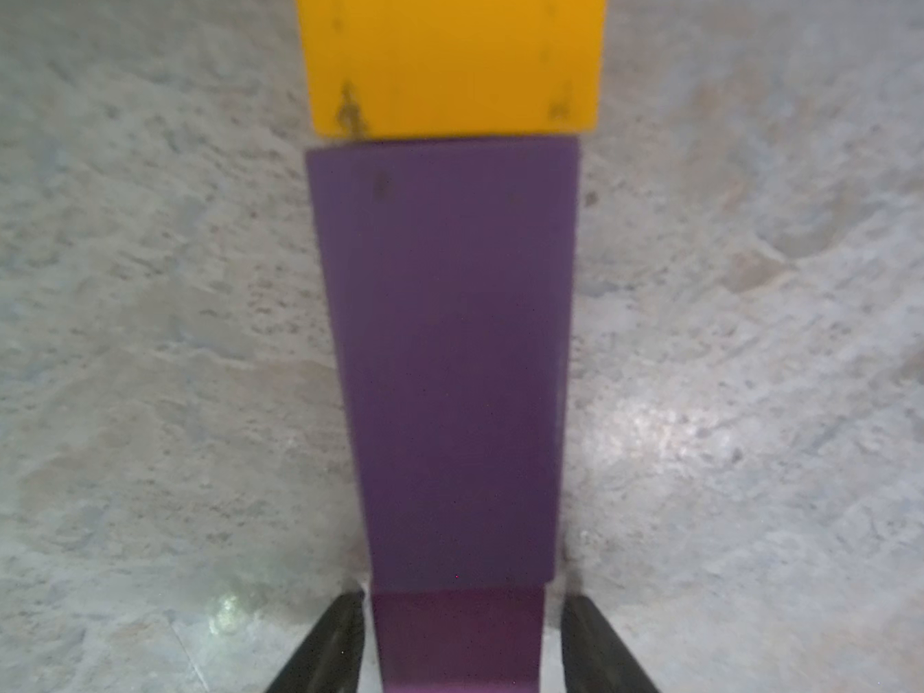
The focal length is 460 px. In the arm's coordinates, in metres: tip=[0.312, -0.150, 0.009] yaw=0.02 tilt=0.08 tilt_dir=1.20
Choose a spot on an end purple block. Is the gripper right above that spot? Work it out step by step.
End purple block: at (460, 659)
Going straight down, the gripper lands at: (465, 612)
Error right in the image ≈ -0.001 m
Error up in the image ≈ 0.006 m, after correcting for the viewing angle (in raw pixels, the point is below the landing spot)
Image right, in the arm's axes = (cos(yaw), sin(yaw)) = (cos(0.02), sin(0.02)) = (1.000, 0.020)
Image up, in the arm's axes = (-sin(yaw), cos(yaw)) = (-0.020, 1.000)
Move = error right × image right + error up × image up = -0.001 × (1.000, 0.020) + 0.006 × (-0.020, 1.000) = (-0.001, 0.006) m
Goal = tip + move = (0.312, -0.150) + (-0.001, 0.006) = (0.311, -0.144) m
Length of the move = √((-0.001)² + 0.006²) = 0.006 m
Lined up (within 0.02 m)? 0.006 < 0.02, so yes
